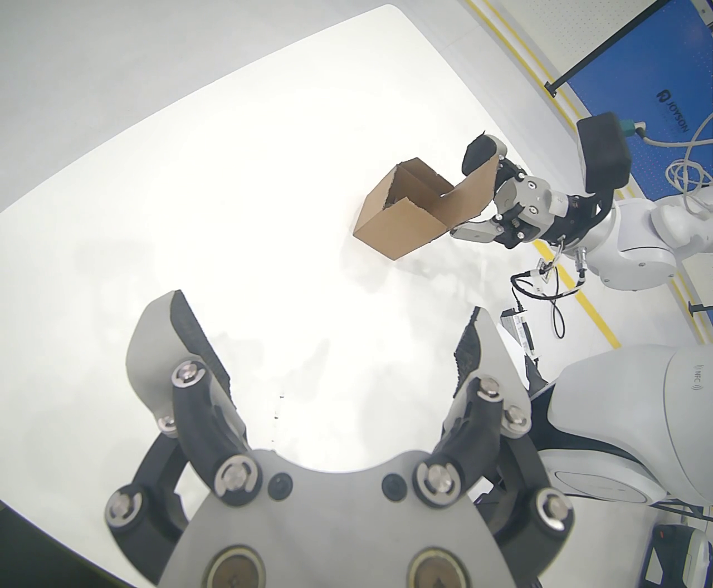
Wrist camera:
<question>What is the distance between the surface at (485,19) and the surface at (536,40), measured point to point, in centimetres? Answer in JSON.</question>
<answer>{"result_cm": 46.5}</answer>
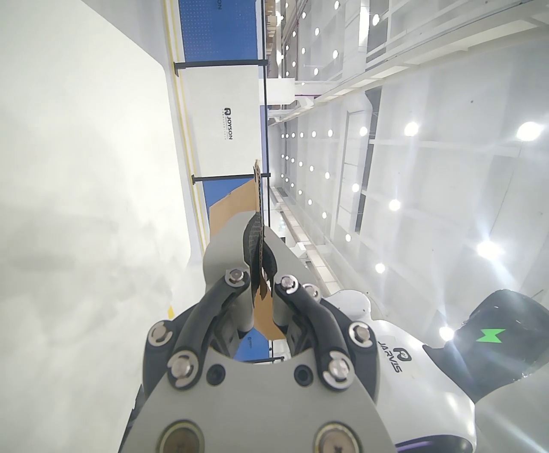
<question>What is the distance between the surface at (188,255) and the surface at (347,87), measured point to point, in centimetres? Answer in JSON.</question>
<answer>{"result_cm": 554.1}</answer>
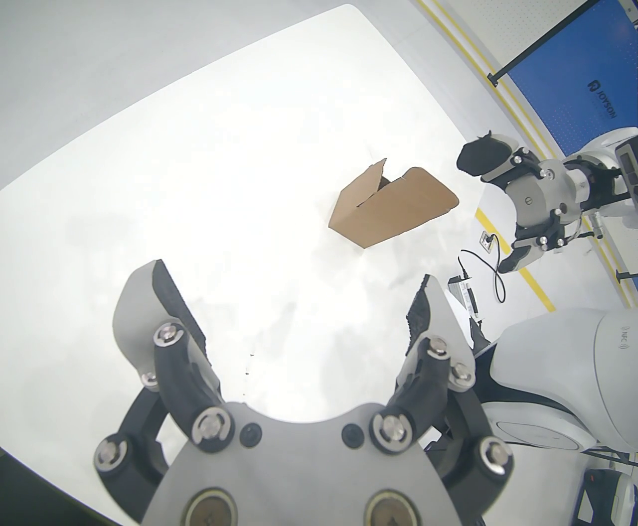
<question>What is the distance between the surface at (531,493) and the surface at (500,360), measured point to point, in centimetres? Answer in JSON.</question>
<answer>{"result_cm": 213.9}</answer>
